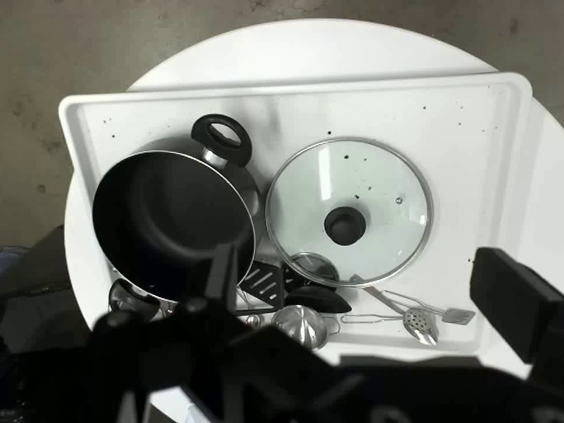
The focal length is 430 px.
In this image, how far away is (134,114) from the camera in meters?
0.644

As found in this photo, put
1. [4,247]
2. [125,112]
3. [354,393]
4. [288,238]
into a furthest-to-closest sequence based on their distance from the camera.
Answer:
[4,247] > [288,238] > [125,112] > [354,393]

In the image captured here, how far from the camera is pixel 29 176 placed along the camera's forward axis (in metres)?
1.539

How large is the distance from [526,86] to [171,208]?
53.8cm

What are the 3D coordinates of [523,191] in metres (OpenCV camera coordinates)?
(0.325, -0.026, 0.588)

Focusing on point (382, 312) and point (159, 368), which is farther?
point (382, 312)

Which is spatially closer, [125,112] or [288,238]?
[125,112]

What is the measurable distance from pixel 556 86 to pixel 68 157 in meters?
1.528

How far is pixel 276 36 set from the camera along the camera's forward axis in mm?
567

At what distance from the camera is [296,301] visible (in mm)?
735

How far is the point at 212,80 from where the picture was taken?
0.604 m

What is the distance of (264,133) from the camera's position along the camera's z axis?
0.632 meters

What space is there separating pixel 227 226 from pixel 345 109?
0.270 metres

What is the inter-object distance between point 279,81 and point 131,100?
8.65 inches

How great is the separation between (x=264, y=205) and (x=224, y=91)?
0.188 metres

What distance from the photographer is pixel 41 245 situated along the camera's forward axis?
4.771ft

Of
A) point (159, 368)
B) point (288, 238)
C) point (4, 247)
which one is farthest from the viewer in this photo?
point (4, 247)

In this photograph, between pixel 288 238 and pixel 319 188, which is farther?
pixel 288 238

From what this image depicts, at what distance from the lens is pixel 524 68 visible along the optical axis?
3.913ft

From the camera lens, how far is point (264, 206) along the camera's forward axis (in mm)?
684

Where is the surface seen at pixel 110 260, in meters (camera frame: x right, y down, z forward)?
(-0.261, 0.075, 0.651)

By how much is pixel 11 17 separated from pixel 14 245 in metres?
0.858

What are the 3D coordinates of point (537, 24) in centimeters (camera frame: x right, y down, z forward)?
(66.5, -48.9, 114.4)
